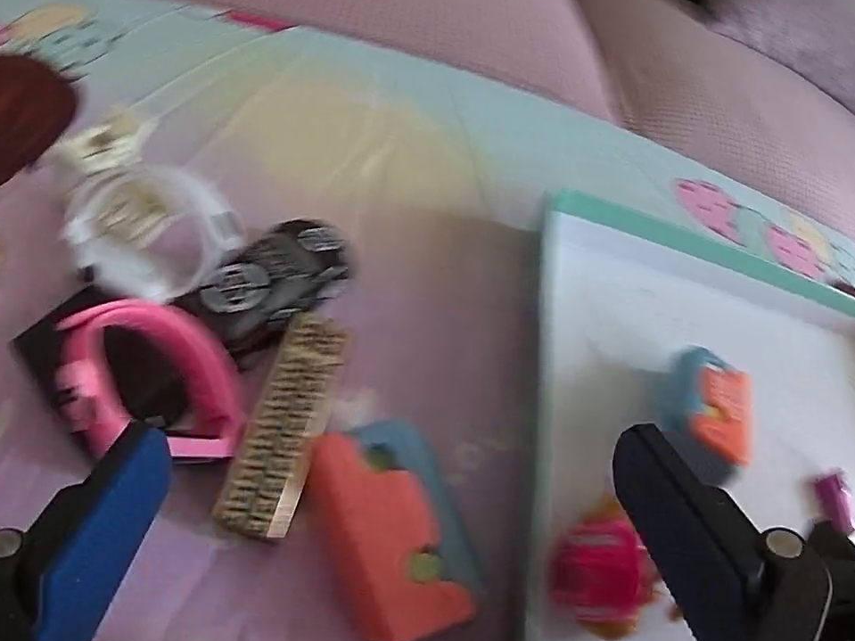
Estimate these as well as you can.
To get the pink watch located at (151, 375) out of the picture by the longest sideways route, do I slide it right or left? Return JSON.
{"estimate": "right"}
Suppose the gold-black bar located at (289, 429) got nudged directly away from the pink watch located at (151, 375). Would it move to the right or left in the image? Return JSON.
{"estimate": "right"}
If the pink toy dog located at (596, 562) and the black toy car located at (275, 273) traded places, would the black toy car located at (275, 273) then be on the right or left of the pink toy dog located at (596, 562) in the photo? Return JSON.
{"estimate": "right"}
